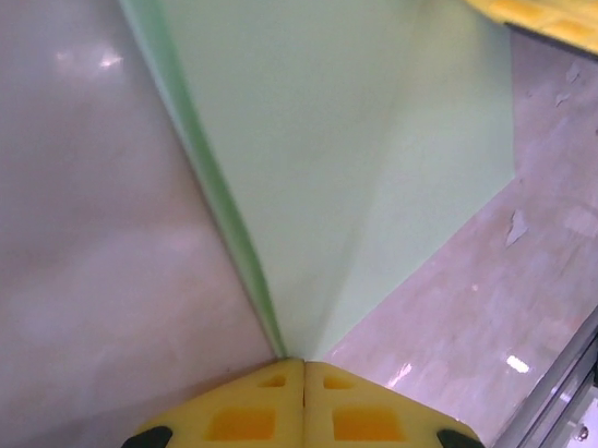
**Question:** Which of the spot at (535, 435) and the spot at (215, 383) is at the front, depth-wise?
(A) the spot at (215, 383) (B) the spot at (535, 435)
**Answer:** A

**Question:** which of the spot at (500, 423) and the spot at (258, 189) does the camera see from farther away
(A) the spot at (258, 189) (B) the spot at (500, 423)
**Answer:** B

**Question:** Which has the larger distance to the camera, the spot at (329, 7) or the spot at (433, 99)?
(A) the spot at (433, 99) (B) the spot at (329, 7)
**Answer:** A

